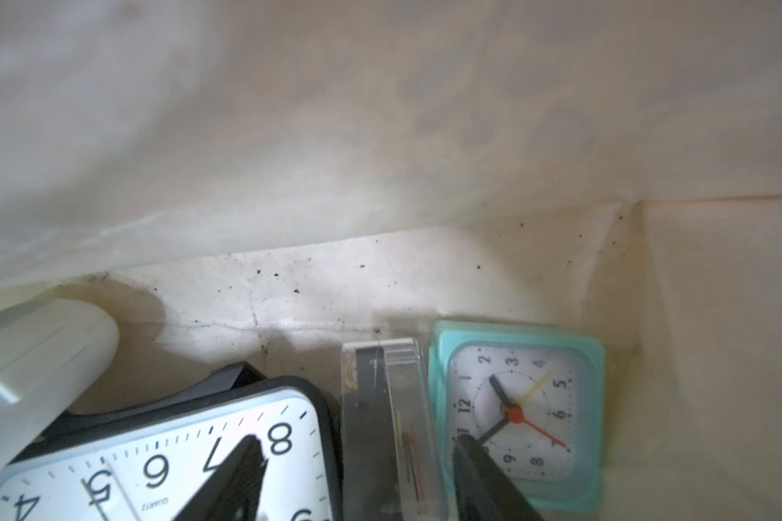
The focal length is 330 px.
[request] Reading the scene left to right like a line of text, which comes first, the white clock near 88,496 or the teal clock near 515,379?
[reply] The white clock
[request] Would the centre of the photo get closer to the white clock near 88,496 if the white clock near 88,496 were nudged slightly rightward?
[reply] Yes
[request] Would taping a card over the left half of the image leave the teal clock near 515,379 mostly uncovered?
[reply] Yes
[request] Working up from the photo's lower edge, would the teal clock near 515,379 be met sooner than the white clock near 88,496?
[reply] No
